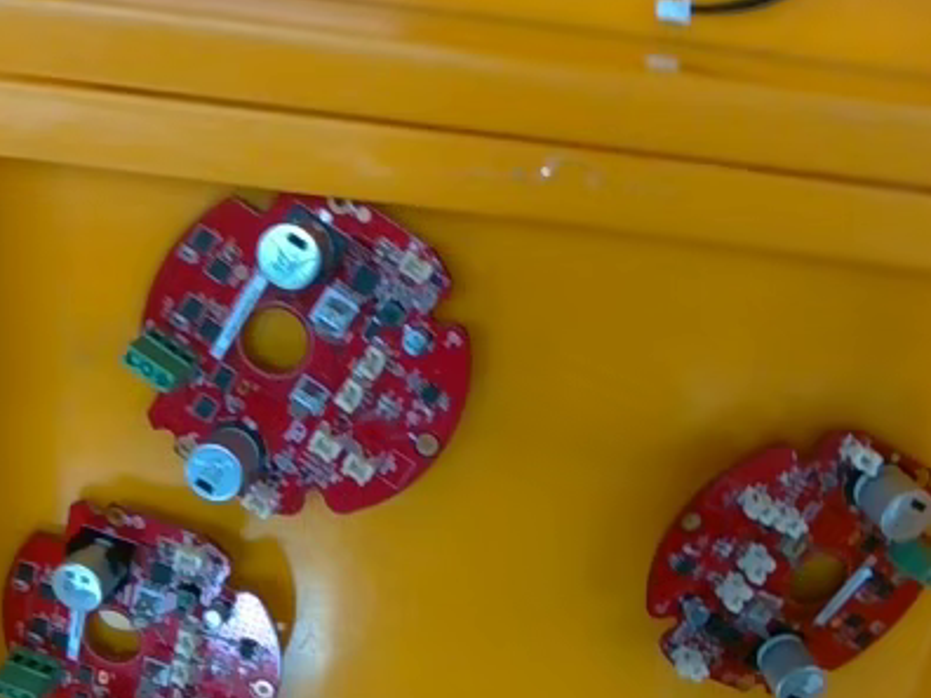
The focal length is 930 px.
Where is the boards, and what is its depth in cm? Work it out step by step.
Pixel: (299, 349)
Opposite edges: (128, 363), (468, 346)
Span in pixels = √((468 - 128)² + (363 - 346)²) = 340 px
Physical span ≈ 9.1 cm
Distance from the camera = focal length × physical span / span in pixels = 930 × 9.1 / 340 = 24.9 cm
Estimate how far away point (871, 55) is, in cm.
23.3
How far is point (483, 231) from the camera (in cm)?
24.8
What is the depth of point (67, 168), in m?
0.245
